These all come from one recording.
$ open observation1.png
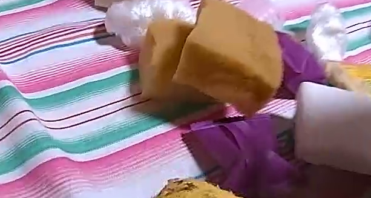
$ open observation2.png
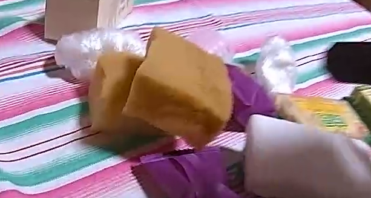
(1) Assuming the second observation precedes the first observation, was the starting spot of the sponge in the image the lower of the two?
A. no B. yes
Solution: B.
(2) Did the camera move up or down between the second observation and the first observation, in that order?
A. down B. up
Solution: A.
